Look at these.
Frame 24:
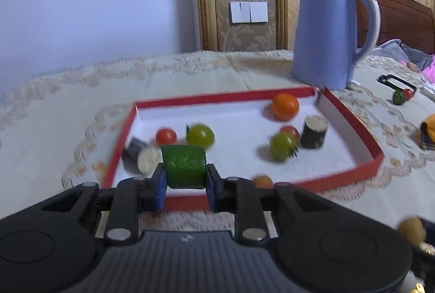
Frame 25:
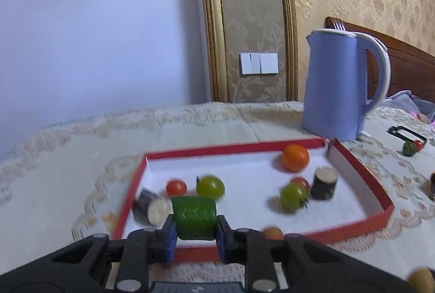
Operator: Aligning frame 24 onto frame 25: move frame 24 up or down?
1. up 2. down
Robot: 2.
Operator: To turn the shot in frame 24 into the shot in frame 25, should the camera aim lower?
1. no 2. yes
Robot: 1.
